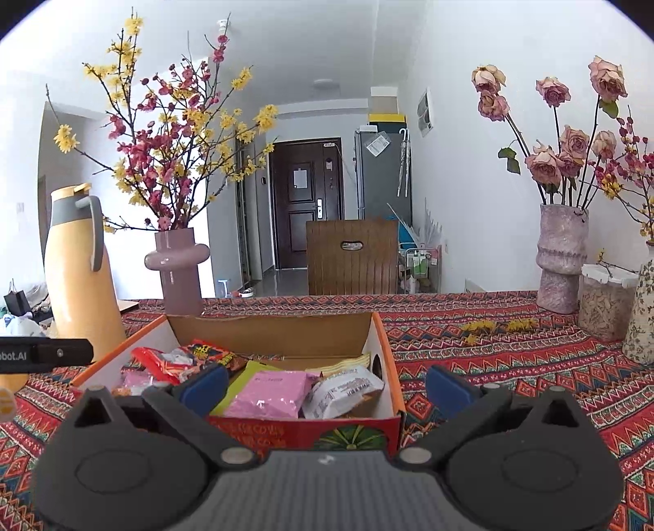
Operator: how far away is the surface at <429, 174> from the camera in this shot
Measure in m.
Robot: That's 2.19 m.
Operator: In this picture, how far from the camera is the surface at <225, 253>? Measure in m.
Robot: Somewhere near 3.18 m.
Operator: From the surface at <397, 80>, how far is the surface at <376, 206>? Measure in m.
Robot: They're about 1.70 m apart.
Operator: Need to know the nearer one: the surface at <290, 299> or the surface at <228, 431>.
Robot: The nearer one is the surface at <228, 431>.
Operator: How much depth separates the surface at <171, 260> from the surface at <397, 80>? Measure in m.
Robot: The surface at <397, 80> is farther by 2.37 m.
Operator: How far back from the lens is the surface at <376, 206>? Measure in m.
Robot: Somewhere near 3.04 m.
